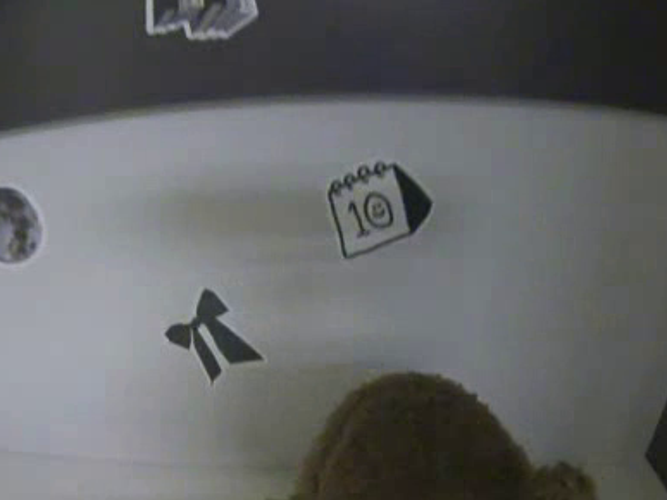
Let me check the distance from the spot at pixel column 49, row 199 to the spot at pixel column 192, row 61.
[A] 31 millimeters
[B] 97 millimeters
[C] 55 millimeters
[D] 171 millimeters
B

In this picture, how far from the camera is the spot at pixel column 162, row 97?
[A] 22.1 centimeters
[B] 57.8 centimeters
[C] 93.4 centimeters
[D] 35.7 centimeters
A

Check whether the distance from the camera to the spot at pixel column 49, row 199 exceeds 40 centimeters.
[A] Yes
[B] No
B

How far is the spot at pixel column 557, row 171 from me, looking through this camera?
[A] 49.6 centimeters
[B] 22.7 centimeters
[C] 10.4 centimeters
B

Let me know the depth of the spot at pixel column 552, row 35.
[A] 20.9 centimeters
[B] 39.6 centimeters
A

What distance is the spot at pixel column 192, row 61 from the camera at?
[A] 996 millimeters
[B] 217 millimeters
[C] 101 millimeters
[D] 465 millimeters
B

